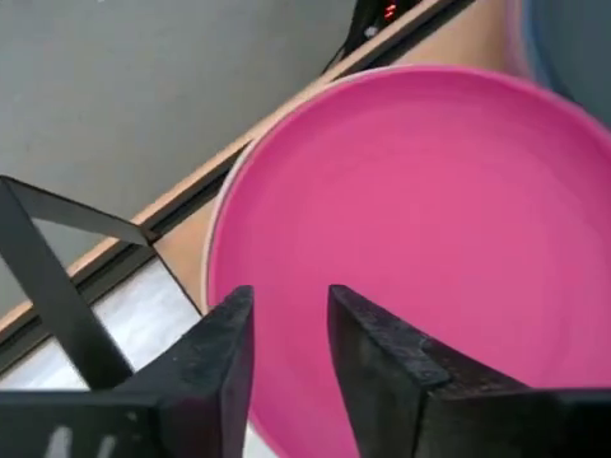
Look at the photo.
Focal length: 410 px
[INFO] the pink plate near (x=437, y=191) offset from gripper (L/R): right by 7cm
[INFO] gripper-frame up/down to the pink plate near (x=437, y=191): up by 1cm
[INFO] the pink plate near (x=437, y=191) offset from the fingertips along pointing direction: 8cm
